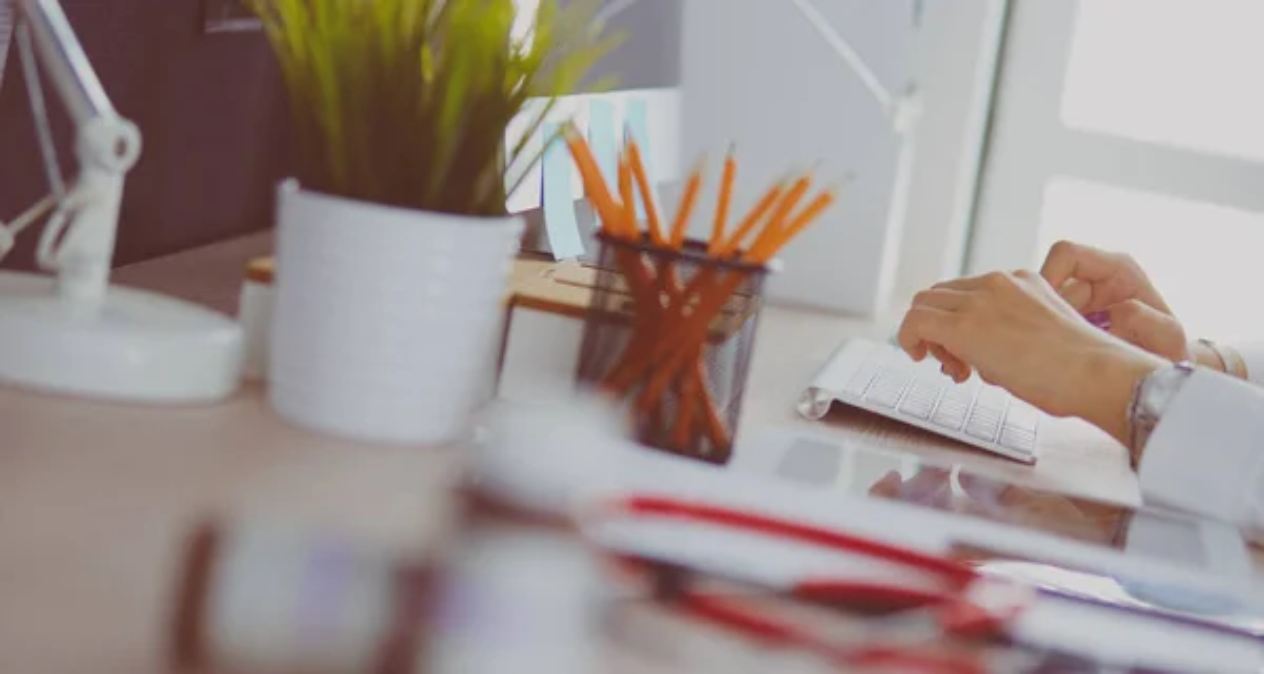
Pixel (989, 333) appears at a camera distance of 1.47 m.
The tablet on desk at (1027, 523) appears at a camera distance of 1.21 m.
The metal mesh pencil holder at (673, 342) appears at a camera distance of 1.16 m.
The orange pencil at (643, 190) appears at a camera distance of 1.22 m.
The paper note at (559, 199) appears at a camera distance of 1.58 m.
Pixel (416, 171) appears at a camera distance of 1.09 m.
